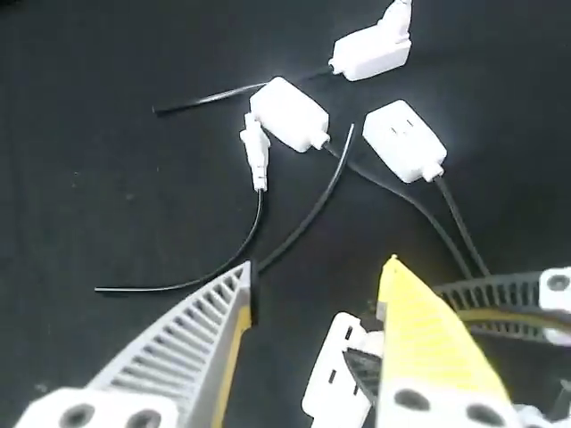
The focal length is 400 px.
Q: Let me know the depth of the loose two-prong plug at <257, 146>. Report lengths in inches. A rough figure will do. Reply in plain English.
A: Seen from the camera, the loose two-prong plug at <257, 146> lies at a depth of 10 in.
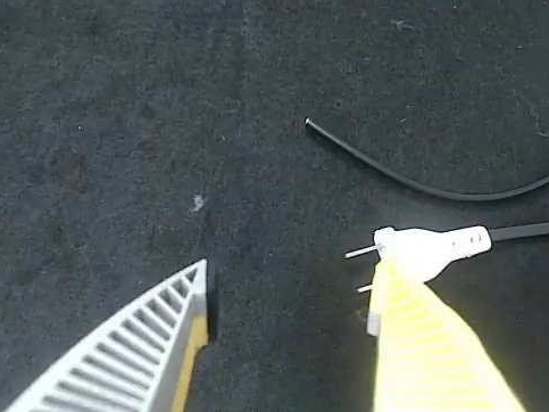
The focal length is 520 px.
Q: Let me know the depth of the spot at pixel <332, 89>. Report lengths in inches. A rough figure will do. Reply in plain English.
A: Seen from the camera, the spot at pixel <332, 89> lies at a depth of 8 in.
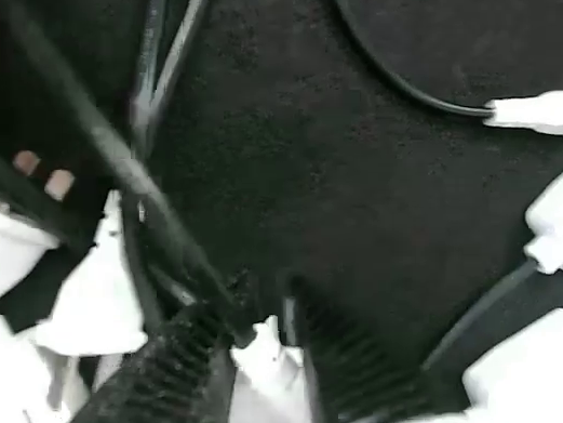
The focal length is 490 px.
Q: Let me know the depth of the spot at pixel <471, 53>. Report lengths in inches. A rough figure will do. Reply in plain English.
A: Seen from the camera, the spot at pixel <471, 53> lies at a depth of 6 in.
